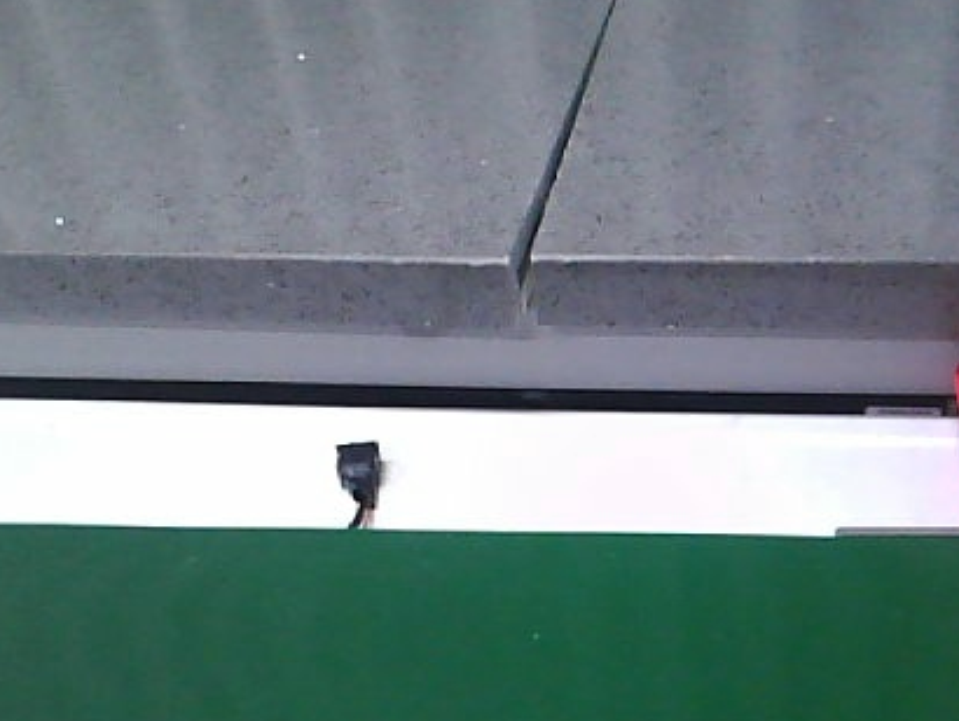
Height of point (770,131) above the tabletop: 9.3 centimeters
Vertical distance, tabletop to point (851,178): 9.3 centimeters
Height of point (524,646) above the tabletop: 7.0 centimeters
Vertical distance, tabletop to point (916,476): 0.0 centimeters
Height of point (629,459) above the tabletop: 0.0 centimeters
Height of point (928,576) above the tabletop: 7.0 centimeters
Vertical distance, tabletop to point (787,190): 9.3 centimeters
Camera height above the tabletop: 36.6 centimeters
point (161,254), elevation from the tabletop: 9.5 centimeters
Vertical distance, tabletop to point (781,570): 7.0 centimeters
